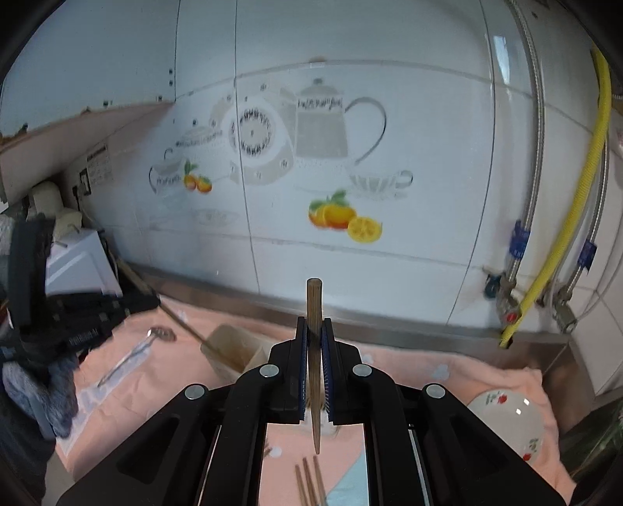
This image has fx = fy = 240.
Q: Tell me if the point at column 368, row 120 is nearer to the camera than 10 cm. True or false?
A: false
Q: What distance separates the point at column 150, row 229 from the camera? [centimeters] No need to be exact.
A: It's about 45 cm away.
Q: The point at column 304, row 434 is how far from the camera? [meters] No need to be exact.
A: Approximately 0.30 m.
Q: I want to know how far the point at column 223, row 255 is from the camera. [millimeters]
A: It's about 411 mm away.
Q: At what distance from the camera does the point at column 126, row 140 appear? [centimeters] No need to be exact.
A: Around 34 cm.
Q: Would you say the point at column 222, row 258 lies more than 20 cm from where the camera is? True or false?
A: true
